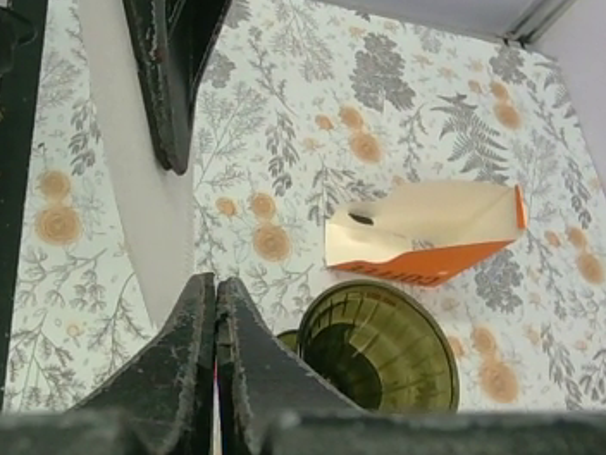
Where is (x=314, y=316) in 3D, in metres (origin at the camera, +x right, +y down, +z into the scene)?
(0.006, 0.051, 0.398)

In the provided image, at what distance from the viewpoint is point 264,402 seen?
8.2cm

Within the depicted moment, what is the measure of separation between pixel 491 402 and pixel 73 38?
0.55m

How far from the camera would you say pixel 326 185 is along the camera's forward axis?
28.29 inches

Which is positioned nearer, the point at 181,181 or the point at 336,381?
the point at 181,181

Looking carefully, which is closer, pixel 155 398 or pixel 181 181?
pixel 155 398

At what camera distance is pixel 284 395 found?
0.277 feet

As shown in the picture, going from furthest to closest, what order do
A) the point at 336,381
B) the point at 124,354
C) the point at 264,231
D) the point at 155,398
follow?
the point at 264,231
the point at 124,354
the point at 336,381
the point at 155,398

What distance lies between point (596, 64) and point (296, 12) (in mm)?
415

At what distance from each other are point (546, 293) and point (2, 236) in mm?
575

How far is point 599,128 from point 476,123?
18.2 centimetres

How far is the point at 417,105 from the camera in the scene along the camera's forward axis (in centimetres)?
83.6

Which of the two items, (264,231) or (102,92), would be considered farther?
(264,231)

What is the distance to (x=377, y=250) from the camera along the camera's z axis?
2.259 ft

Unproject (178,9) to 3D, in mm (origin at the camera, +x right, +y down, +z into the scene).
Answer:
(-34, -59, 180)

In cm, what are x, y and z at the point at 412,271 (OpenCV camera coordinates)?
(10.3, 4.2, 66.4)

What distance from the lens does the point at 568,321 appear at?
77.6 cm

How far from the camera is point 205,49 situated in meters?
0.20

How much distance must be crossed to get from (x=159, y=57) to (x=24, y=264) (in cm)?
43.1

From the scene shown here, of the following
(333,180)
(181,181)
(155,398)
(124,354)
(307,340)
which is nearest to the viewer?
(155,398)

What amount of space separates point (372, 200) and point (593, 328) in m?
0.29

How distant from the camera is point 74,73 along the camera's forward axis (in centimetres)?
64.9

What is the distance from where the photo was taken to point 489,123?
0.88 metres
